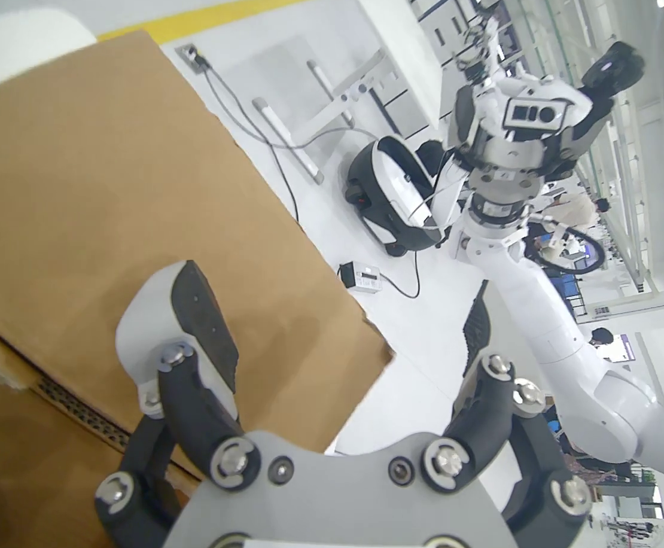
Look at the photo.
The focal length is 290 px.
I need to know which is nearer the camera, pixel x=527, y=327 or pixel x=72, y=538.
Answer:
Pixel x=72, y=538.
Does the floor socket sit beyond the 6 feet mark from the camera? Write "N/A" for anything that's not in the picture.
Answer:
No.
